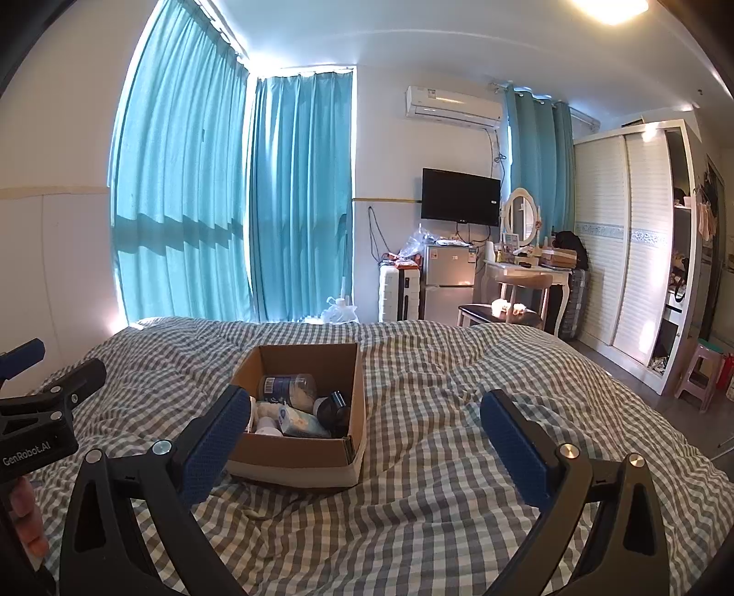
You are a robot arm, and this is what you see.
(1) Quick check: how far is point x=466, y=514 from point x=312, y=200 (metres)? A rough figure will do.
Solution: Close to 2.46 metres.
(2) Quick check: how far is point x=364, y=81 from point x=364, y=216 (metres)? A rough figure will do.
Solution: Close to 1.31 metres.
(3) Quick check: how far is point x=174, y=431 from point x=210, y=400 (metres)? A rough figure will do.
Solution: Close to 0.12 metres.
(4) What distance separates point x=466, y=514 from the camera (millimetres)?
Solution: Roughly 199 millimetres from the viewpoint.
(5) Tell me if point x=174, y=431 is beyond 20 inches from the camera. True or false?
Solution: False
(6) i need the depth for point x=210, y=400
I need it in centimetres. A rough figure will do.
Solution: Roughly 45 centimetres from the viewpoint.
